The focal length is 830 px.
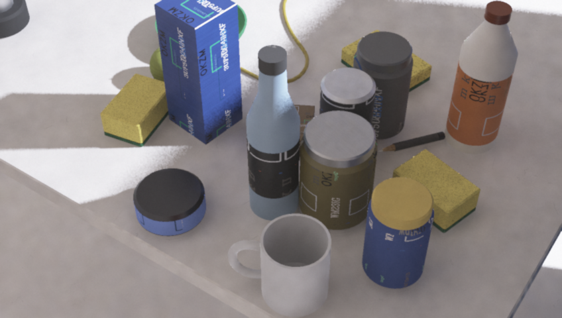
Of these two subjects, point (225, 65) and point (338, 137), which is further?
point (225, 65)

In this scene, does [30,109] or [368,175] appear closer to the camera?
[368,175]

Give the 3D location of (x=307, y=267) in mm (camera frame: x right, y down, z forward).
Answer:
(27, 110, 843)

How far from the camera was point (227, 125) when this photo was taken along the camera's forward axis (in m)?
1.104

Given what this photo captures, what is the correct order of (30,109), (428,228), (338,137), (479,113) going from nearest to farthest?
(428,228) → (338,137) → (479,113) → (30,109)

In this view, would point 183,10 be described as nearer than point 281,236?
No

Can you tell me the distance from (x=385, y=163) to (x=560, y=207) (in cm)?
22.0

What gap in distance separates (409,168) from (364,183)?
0.092 m

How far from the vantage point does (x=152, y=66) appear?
3.743 ft

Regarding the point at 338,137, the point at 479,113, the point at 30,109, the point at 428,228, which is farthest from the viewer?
the point at 30,109

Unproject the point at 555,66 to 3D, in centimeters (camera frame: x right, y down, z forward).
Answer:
(39.7, -13.4, 120.1)

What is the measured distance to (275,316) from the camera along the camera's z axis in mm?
904

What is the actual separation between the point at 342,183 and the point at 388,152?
0.175m

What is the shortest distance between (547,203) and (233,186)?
1.272 feet

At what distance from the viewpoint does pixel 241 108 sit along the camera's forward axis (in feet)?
3.636

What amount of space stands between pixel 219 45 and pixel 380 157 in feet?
0.835

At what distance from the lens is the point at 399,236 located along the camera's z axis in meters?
0.856

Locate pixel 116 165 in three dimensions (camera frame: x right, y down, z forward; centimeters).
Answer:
(-21.0, 0.9, 106.3)

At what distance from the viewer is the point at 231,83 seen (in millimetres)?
1063

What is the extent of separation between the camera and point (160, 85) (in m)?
1.112

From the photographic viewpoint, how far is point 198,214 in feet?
3.215

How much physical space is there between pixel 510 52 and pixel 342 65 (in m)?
0.291

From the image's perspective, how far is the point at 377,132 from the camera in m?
1.078
